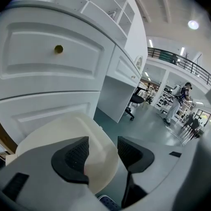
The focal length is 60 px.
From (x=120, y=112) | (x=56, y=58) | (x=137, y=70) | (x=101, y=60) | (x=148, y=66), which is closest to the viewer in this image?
(x=56, y=58)

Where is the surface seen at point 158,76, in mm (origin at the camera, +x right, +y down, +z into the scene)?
(4403, -2383, 4029)

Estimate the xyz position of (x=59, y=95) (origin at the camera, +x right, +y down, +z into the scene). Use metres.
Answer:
(-0.139, -0.032, 0.160)

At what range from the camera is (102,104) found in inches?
45.41

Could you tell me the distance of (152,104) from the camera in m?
3.724

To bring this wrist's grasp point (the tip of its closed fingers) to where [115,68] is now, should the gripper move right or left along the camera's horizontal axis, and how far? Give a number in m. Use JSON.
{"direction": "right", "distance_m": 0.044}

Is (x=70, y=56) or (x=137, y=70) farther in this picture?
(x=137, y=70)

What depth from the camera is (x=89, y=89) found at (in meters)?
0.235

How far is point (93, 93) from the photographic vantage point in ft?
0.857

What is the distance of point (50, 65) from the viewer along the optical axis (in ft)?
0.342

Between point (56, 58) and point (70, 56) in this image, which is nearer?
point (56, 58)

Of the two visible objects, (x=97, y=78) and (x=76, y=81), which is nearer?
(x=76, y=81)

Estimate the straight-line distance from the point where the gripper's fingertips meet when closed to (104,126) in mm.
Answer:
812

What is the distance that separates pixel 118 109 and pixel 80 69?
0.856 meters

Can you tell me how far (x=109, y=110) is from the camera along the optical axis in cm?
107.5

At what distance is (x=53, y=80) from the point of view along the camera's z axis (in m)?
0.129

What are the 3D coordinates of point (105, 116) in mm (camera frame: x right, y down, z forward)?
(-3, 194, 1086)

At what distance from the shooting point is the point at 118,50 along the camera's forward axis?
0.740 feet

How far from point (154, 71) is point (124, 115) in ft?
17.433

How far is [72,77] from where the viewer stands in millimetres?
163

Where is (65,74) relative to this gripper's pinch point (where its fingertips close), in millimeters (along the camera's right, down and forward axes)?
(-117, -139, 34)

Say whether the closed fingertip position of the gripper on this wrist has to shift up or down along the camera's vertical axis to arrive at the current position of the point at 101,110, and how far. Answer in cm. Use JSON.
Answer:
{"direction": "down", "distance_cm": 5.5}

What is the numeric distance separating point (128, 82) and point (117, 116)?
632mm

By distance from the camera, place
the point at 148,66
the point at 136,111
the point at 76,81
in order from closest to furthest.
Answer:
the point at 76,81, the point at 136,111, the point at 148,66

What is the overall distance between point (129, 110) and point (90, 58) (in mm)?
1569

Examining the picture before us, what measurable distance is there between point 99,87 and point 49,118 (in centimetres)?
22.9

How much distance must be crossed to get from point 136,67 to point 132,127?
975mm
